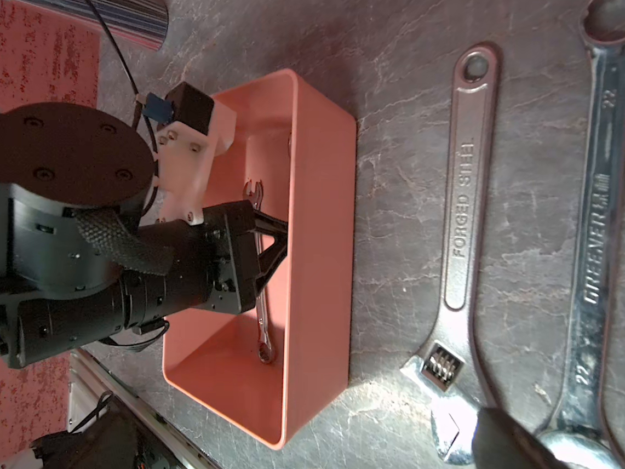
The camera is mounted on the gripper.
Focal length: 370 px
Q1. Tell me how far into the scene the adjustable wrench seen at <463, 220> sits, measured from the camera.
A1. 24.6 centimeters

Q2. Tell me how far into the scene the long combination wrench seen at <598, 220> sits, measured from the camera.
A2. 20.5 centimeters

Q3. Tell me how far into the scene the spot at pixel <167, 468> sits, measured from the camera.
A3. 46.8 centimeters

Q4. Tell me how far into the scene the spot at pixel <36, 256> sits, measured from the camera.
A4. 14.7 centimeters

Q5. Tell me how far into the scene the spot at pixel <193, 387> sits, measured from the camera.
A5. 32.1 centimeters

